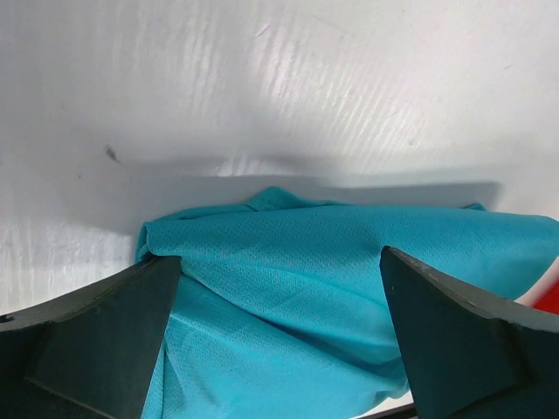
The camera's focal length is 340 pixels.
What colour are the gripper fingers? The gripper fingers are dark grey.
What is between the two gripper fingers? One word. Fabric
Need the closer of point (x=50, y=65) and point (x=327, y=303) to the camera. point (x=50, y=65)
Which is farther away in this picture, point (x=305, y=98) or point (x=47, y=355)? point (x=305, y=98)
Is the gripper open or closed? The gripper is open.
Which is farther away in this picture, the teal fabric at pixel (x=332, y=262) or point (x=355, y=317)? point (x=355, y=317)
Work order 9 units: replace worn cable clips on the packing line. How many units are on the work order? The work order lists 9 units.
